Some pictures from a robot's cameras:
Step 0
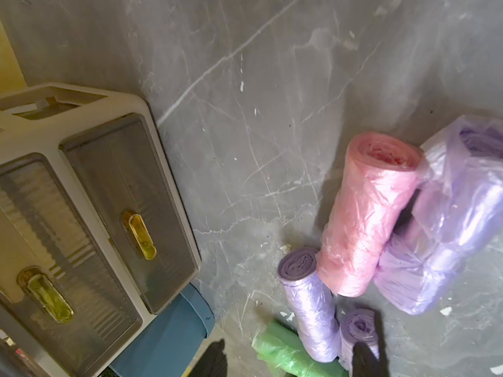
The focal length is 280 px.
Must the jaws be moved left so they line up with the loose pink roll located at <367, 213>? Nope
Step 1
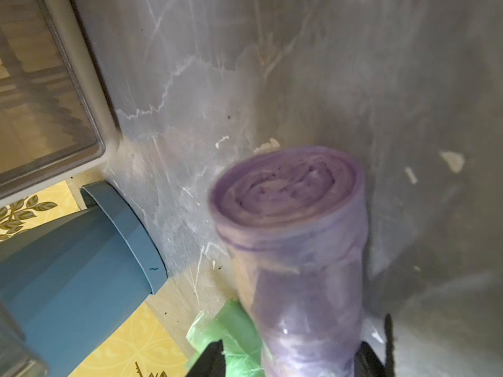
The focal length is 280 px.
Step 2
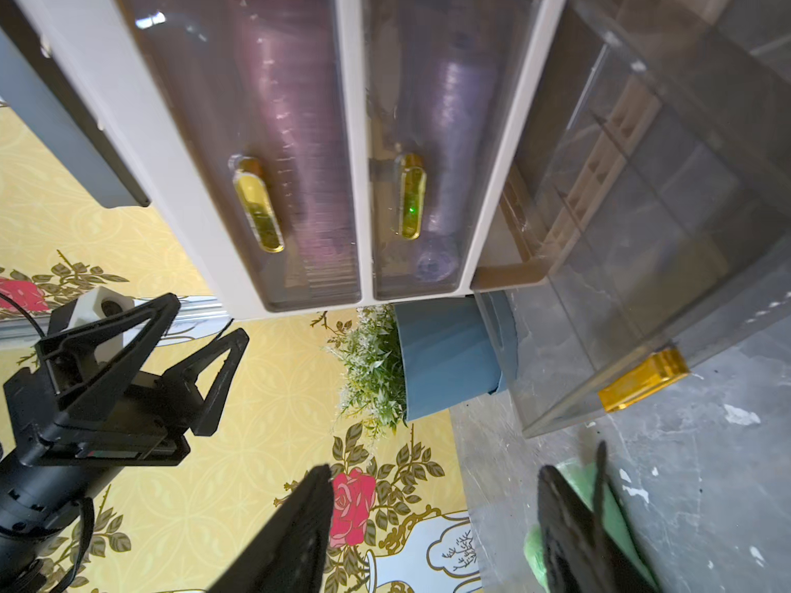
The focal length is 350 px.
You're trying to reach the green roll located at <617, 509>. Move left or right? Right
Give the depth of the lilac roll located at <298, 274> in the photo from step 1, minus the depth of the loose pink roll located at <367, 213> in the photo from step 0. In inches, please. -3.3 inches
